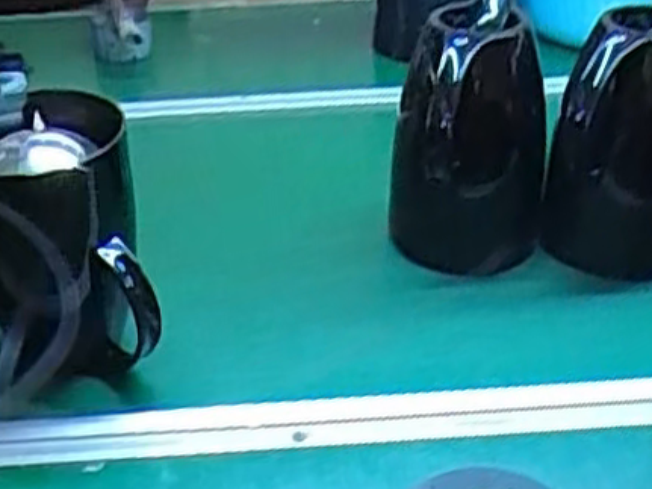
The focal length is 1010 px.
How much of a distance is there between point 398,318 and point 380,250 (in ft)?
0.267

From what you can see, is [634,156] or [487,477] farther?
[634,156]

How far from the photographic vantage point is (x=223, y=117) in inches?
45.13

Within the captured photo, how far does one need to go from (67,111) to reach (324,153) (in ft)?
1.660

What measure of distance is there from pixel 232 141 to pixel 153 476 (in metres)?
0.575

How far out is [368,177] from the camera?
1.254 m

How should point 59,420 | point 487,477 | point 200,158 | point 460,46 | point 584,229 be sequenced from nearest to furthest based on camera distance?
point 487,477, point 59,420, point 460,46, point 584,229, point 200,158

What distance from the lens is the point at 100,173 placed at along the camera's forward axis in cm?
73.6

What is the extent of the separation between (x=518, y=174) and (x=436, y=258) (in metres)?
0.105

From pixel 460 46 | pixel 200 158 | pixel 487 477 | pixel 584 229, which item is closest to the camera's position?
pixel 487 477

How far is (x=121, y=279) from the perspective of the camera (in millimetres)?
714

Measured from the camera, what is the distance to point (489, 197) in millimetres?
911

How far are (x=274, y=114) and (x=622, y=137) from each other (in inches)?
17.15

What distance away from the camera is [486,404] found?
0.726 metres

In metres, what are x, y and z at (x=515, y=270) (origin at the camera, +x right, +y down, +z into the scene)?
(0.167, 0.023, 0.906)

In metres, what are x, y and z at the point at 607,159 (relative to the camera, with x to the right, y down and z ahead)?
(0.233, -0.070, 0.857)

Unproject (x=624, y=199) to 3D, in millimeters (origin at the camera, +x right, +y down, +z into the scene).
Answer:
(254, -38, 882)

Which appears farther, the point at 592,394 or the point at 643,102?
the point at 643,102

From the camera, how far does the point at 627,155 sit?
34.01 inches

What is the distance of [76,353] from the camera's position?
0.804 metres

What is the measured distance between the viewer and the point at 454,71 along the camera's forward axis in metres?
0.796
